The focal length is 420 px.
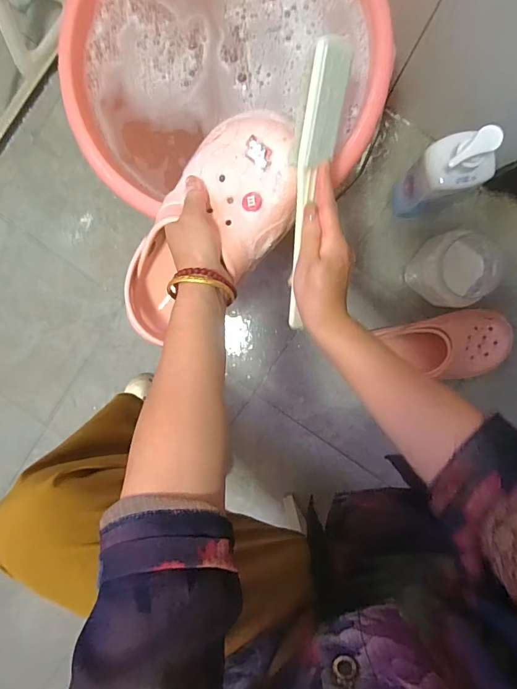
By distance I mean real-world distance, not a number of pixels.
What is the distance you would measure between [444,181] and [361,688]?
0.540m

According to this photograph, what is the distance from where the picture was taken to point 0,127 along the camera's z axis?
77.4 centimetres

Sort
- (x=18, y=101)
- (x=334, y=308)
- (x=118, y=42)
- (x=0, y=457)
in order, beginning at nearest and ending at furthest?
1. (x=334, y=308)
2. (x=118, y=42)
3. (x=18, y=101)
4. (x=0, y=457)

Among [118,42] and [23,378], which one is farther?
[23,378]

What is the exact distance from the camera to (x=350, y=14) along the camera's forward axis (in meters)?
0.443

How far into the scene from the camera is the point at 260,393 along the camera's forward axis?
0.813 meters

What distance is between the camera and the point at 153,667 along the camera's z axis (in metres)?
0.214

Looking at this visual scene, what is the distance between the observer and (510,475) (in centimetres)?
27.6

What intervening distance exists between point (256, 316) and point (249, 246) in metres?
0.400

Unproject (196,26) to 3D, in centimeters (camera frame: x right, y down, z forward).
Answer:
(-6.8, -34.9, 45.8)

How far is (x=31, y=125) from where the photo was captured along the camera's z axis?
789 millimetres

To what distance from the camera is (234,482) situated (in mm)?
822

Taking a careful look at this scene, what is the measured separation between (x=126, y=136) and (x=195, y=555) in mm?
445

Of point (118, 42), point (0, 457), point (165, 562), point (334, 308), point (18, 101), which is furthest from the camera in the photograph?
point (0, 457)

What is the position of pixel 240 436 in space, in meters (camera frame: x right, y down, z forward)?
(-0.036, 0.180, 0.820)

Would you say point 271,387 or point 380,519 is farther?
point 271,387

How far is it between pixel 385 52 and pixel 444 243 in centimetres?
29.8

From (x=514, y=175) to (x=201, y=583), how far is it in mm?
776

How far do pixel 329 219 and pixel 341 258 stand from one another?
0.122 ft

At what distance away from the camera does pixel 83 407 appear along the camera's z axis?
84.3 cm

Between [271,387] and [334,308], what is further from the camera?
[271,387]

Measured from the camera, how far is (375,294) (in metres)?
0.781

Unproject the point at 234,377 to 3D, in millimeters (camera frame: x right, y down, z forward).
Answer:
(-48, 64, 813)
